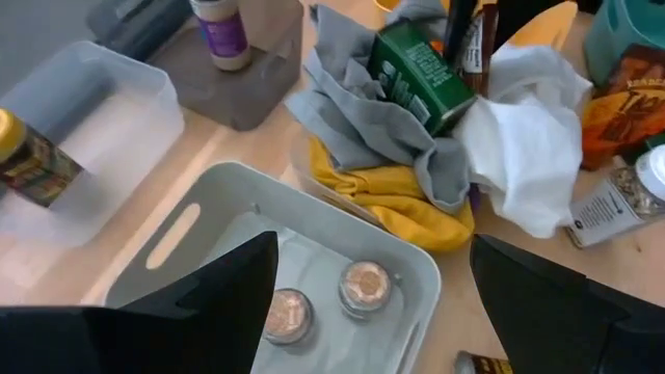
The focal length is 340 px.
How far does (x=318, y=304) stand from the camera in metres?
0.29

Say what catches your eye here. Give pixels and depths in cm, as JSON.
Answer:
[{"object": "pale tray", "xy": [197, 224], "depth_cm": 27.8}]

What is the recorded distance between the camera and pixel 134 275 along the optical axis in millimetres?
234

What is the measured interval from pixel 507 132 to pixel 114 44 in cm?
41.4

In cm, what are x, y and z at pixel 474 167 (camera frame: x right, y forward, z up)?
(9.9, 23.8, 1.6)

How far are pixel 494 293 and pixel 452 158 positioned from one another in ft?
0.52

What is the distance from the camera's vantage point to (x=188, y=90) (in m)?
0.35

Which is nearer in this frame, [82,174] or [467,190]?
[467,190]

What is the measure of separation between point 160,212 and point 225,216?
2.98 inches

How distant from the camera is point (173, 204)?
337mm

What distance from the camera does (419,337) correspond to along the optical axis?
21.7cm

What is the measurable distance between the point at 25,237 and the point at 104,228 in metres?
0.07

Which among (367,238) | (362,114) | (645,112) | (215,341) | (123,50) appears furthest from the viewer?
(123,50)

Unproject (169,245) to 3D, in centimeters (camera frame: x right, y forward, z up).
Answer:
(-13.4, 27.2, -4.5)

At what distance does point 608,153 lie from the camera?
0.34m

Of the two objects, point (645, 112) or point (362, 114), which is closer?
point (362, 114)

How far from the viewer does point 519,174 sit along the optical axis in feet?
0.75

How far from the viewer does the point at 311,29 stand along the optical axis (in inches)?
18.18
